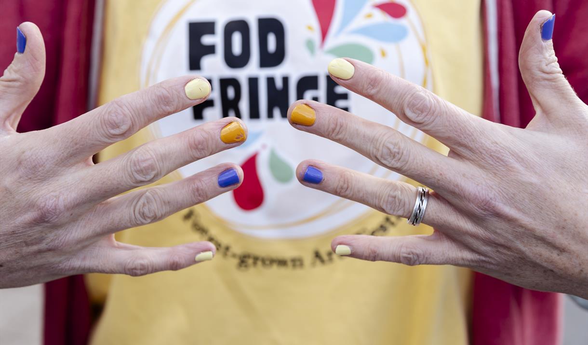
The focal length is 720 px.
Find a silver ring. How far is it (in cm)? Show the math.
Position in the image: (419, 206)
Opposite edges: (414, 225), (424, 187)
Size in pixels = sqrt((424 - 414)^2 + (225 - 187)^2) = 39 px
Actual size: about 1.9 cm
Distance = focal length * actual size / size in pixels = 720 * 1.9 / 39 = 35.1 cm
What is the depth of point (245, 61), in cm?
40.5
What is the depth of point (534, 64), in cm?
34.1
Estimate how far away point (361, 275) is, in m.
0.42
